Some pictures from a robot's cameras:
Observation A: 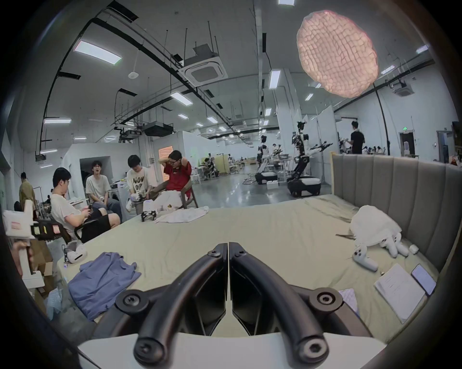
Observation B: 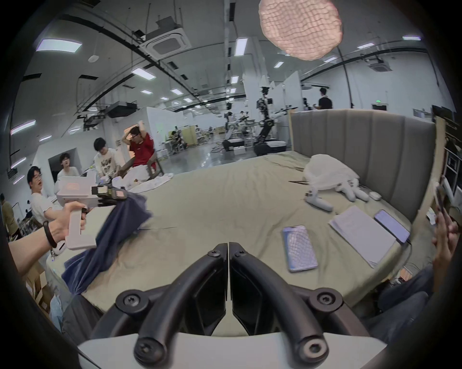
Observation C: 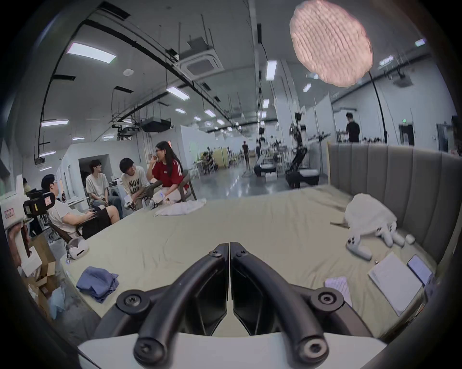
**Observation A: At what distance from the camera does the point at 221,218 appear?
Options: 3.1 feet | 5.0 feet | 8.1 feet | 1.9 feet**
3.1 feet

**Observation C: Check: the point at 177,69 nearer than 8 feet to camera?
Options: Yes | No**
No

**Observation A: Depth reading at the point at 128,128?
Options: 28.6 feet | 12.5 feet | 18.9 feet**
18.9 feet

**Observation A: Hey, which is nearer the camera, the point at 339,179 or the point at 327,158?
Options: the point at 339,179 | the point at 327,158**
the point at 339,179

